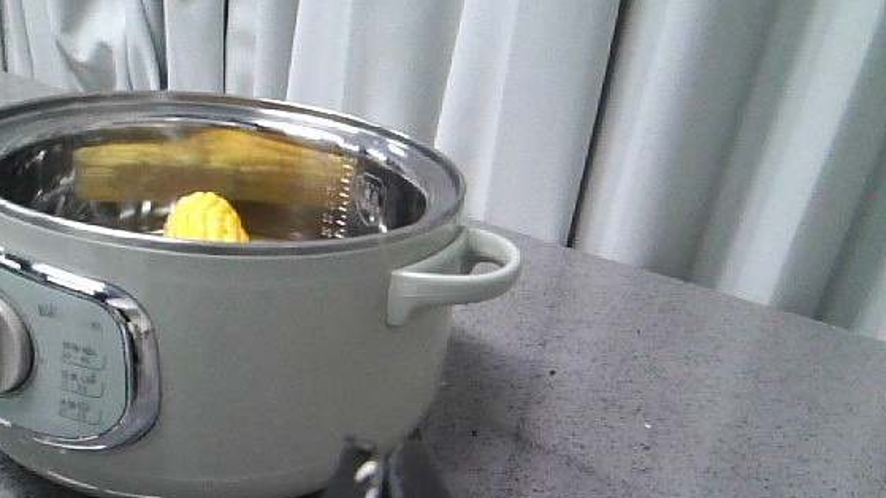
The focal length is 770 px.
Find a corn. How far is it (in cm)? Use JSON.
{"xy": [200, 214], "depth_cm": 41.8}
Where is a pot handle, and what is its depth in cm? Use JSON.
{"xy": [430, 281], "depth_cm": 30.4}
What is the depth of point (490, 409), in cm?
45.1
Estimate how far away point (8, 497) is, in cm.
33.8
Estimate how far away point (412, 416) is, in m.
0.36
